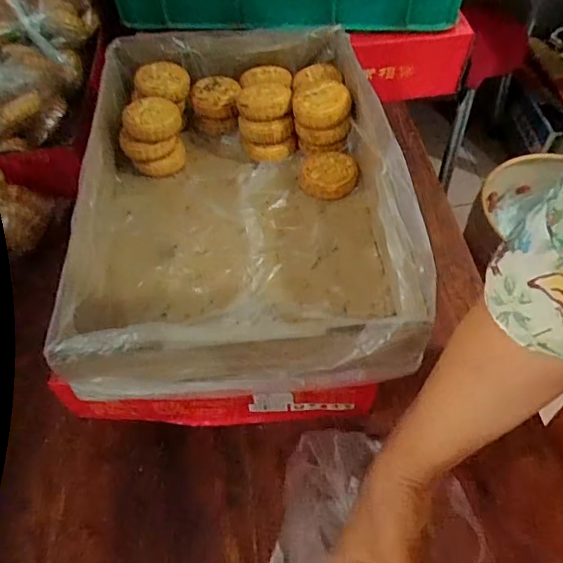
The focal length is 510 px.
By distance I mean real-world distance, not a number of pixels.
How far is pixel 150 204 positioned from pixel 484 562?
0.469 metres

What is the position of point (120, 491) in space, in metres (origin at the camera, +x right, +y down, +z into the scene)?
(-0.155, 0.203, 0.492)

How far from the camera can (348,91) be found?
585 mm

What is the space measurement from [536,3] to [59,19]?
3.914ft

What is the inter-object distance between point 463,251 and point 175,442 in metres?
0.425

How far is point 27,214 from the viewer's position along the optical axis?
630 millimetres

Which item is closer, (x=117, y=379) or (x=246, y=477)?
(x=117, y=379)

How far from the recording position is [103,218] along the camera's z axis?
49.5 cm

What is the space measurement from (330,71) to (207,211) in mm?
233

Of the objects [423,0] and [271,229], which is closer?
[271,229]

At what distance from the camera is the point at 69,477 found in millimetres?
499

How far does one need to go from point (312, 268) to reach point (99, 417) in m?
0.273

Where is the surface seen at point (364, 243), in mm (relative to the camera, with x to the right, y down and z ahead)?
(90, -41, 554)

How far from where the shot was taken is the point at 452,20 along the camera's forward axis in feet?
2.388

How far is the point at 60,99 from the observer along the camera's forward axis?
2.061ft

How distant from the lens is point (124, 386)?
422 millimetres

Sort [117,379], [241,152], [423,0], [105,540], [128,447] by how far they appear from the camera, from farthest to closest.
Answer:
[423,0]
[241,152]
[128,447]
[105,540]
[117,379]

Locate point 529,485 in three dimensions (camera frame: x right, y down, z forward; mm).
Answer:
(242, 199, 499)

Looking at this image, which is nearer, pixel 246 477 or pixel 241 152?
pixel 246 477

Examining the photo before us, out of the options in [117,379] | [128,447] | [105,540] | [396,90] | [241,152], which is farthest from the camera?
[396,90]

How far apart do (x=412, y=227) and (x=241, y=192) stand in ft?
0.731

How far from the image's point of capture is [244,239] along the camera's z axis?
563 millimetres

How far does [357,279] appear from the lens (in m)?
0.528
